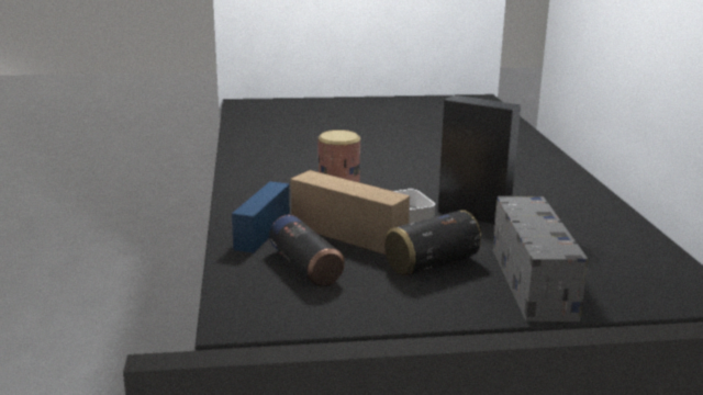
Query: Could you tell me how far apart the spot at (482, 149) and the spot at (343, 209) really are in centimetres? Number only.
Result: 23.5
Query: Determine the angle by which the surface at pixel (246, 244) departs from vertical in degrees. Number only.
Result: 0
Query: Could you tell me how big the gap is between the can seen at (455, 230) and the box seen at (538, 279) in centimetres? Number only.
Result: 2.6
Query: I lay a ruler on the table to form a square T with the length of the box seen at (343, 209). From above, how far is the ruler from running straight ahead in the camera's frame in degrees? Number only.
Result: 35
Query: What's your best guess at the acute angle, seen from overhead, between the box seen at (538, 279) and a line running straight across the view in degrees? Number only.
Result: 88
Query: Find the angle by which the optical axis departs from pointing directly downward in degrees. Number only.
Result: 69
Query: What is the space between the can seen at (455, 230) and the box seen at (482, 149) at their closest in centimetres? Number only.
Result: 11.0
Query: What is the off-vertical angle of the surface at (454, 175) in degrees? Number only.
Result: 0
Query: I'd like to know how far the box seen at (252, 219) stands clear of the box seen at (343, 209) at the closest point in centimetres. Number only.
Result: 1.4
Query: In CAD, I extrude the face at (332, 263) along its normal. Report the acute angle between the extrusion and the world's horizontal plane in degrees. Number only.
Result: 0
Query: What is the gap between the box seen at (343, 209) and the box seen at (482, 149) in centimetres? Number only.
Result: 13.7
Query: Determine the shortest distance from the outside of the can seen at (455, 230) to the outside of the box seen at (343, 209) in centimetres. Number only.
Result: 1.7
